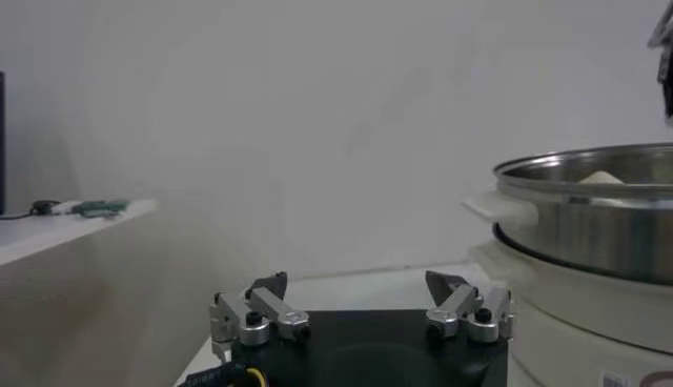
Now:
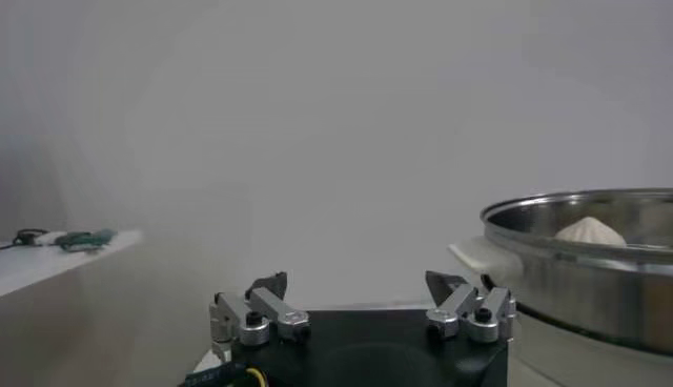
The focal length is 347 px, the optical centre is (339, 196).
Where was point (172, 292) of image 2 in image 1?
[187, 261]
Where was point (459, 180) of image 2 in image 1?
[467, 144]
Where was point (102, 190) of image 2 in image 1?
[113, 162]
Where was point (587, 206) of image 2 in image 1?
[599, 162]
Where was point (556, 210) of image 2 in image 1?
[569, 167]
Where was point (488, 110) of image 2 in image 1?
[497, 72]
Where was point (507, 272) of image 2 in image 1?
[522, 219]
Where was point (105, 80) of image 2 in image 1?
[110, 49]
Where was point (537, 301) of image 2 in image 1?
[550, 245]
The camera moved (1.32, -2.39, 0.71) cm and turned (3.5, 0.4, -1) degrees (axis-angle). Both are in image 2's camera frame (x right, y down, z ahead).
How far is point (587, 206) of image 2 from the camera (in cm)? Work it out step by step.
In image 1: (599, 162)
Lens distortion: small
Without the rotation = (599, 162) rotated by (-3.5, -0.4, 1) degrees = (595, 188)
Disparity in y = 188 - 206 = -18 px
Pixels from centre = 188 - 196 = -8 px
Depth = (focal length × move down - pixels from centre × move ahead) / disparity = (347 × (-2.39) - (-8) × 0.71) / (-18) = (-829.33 - (-5.68)) / (-18) = -823.65 / (-18) = 45.8 cm
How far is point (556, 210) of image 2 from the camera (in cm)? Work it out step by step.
In image 1: (569, 167)
Lens distortion: small
Without the rotation = (569, 167) rotated by (-3.5, -0.4, 1) degrees = (565, 192)
Disparity in y = 192 - 210 = -18 px
Pixels from centre = 192 - 196 = -4 px
Depth = (focal length × move down - pixels from centre × move ahead) / disparity = (347 × (-2.39) - (-4) × 0.71) / (-18) = (-829.33 - (-2.84)) / (-18) = -826.49 / (-18) = 45.9 cm
